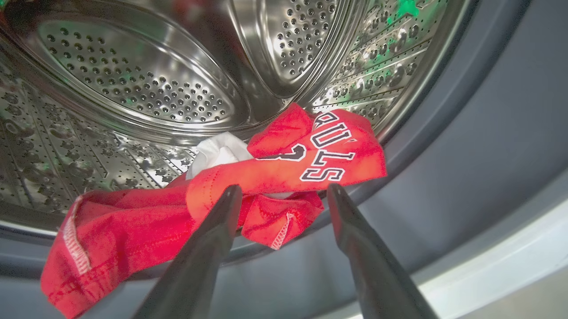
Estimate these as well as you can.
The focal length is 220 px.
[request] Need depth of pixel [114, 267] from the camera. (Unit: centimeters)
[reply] 14.8 cm or so.
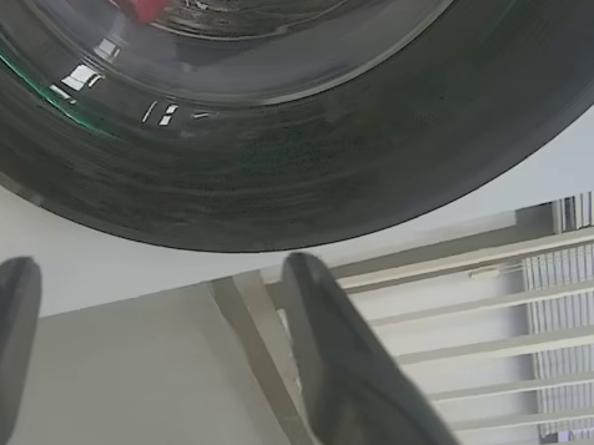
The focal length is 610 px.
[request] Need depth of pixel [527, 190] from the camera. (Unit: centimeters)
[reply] 46.6 cm or so.
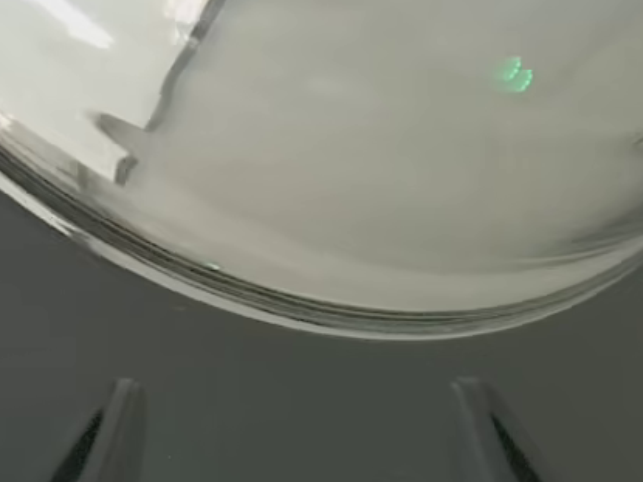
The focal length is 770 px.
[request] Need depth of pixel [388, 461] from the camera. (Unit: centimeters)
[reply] 16.6 cm or so.
